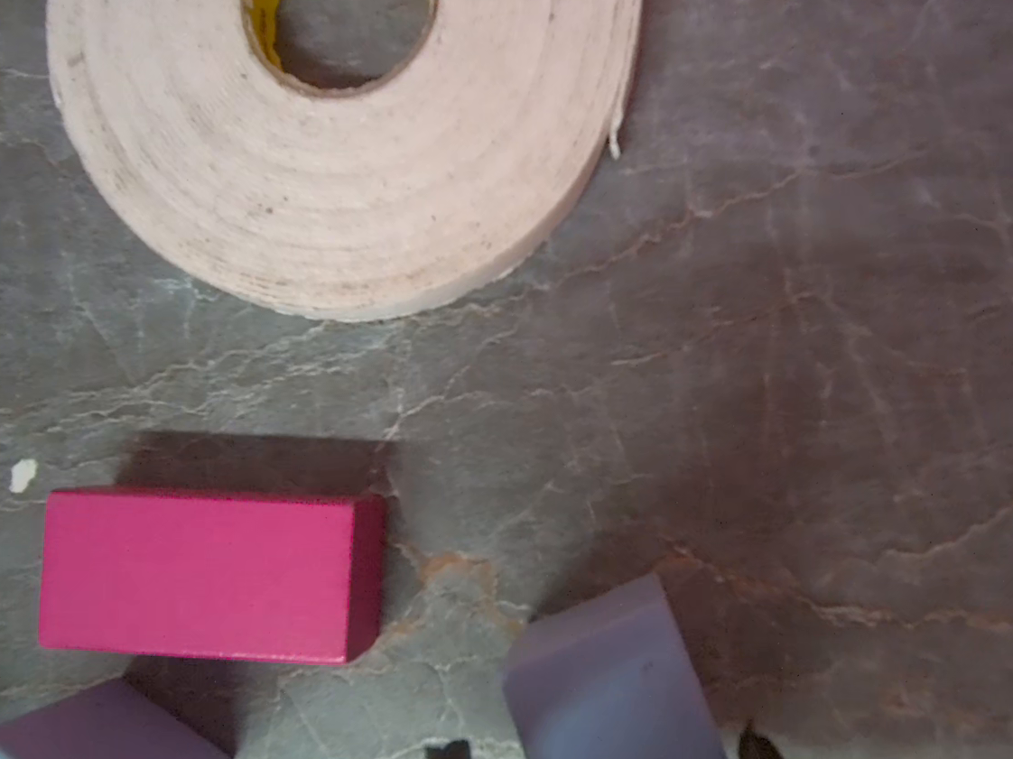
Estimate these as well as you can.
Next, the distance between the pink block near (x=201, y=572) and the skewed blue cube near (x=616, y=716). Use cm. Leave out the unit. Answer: 8.1
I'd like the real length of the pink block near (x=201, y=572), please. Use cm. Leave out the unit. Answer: 6.3
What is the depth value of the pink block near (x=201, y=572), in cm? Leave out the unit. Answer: 11.4
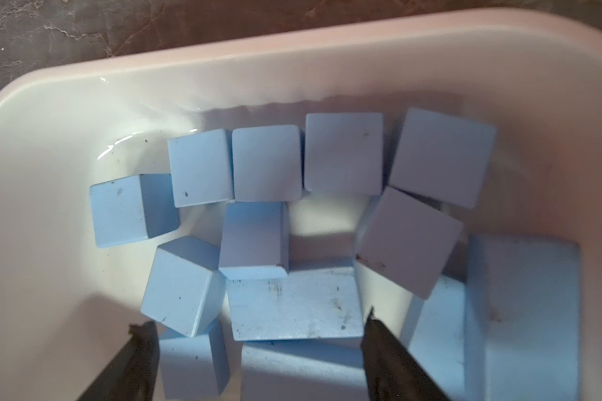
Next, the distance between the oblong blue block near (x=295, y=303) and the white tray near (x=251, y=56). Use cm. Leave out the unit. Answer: 10.2
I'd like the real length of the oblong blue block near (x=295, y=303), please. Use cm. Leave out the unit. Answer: 5.9
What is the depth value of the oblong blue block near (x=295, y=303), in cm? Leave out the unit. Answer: 14.4
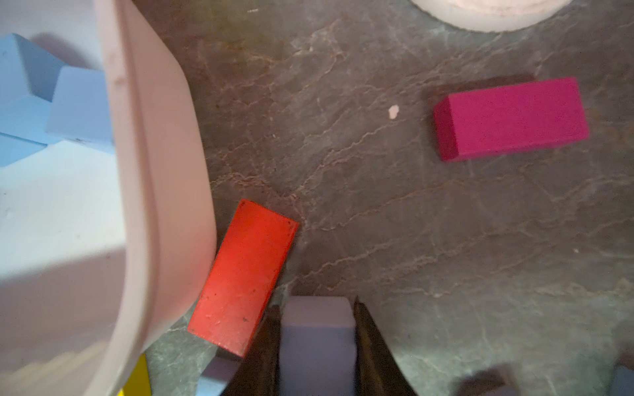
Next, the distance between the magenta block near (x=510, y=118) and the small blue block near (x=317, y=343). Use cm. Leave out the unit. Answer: 12.4
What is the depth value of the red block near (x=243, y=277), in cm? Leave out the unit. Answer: 10.0
